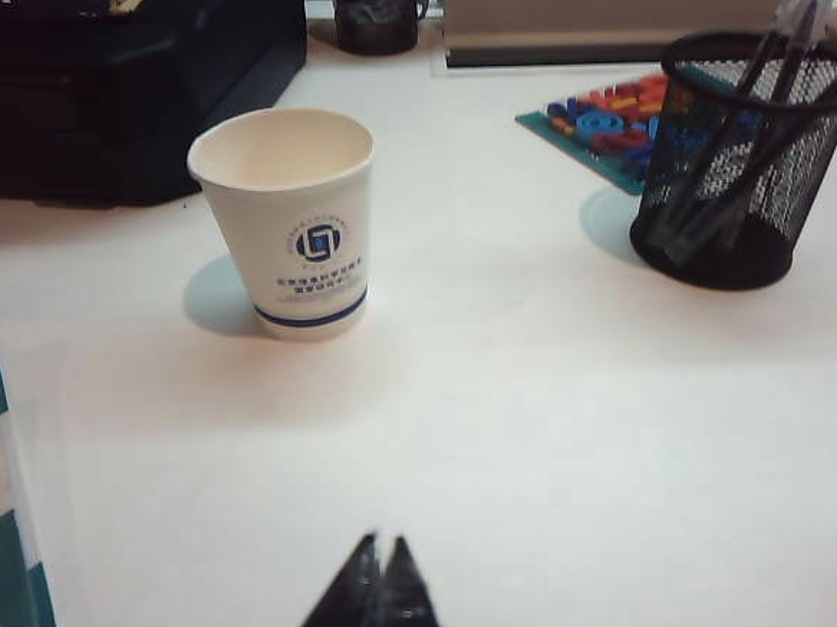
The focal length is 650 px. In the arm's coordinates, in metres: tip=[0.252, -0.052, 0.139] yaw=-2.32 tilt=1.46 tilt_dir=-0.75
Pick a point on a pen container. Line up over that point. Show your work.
Pen container: pixel (735, 171)
Where the gripper would land: below the image
Error right in the image: about 0.134 m
Error up in the image: about 0.217 m
Image right, in the arm's axes = (cos(yaw), sin(yaw)) = (cos(-2.32), sin(-2.32)) = (-0.681, -0.732)
Image up, in the arm's axes = (-sin(yaw), cos(yaw)) = (0.732, -0.681)
Move = error right * image right + error up * image up = 0.134 * (-0.681, -0.732) + 0.217 * (0.732, -0.681) = (0.068, -0.246) m
Goal = tip + move = (0.252, -0.052) + (0.068, -0.246) = (0.320, -0.298) m
Length of the move = sqrt(0.068^2 + (-0.246)^2) = 0.255 m
Lined up already (within 0.02 m)? 0.255 >= 0.02, so no
